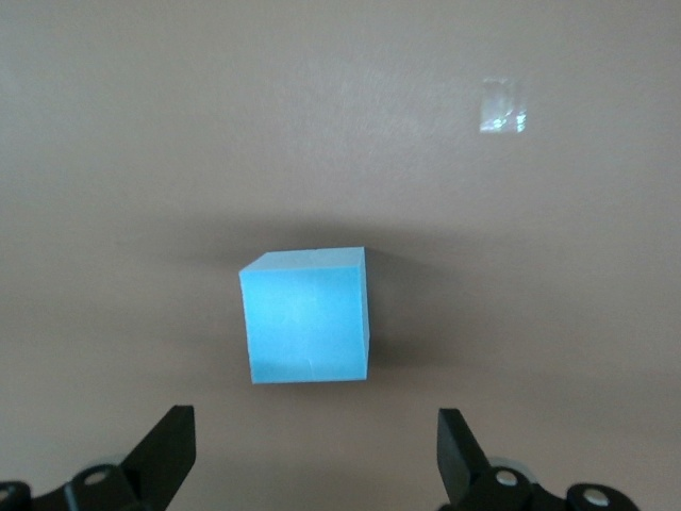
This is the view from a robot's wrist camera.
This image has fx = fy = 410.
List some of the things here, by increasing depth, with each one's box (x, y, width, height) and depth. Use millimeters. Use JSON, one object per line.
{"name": "blue cube", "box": [239, 247, 130, 136], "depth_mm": 201}
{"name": "clear plastic piece", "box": [480, 79, 47, 54], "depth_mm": 235}

